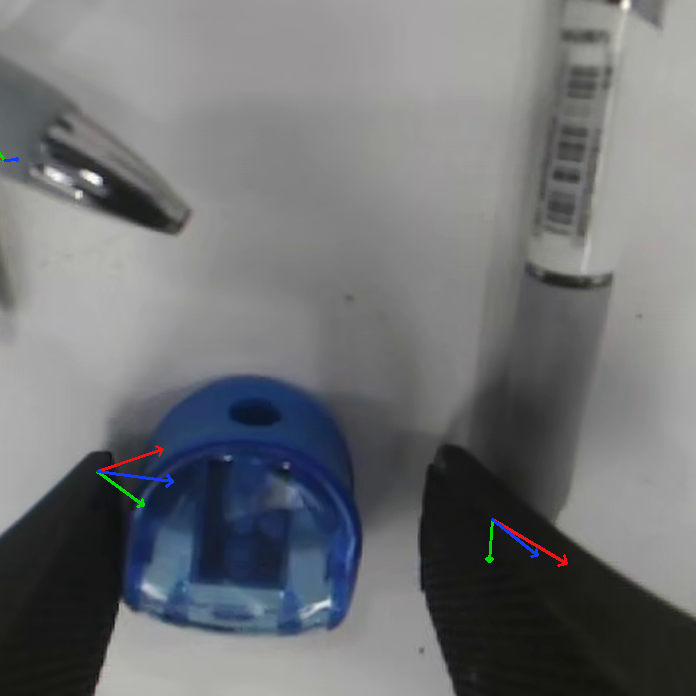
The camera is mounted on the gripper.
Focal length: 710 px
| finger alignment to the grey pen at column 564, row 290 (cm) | 4.0 right; 3.7 up |
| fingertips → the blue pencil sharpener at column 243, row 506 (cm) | 1.6 |
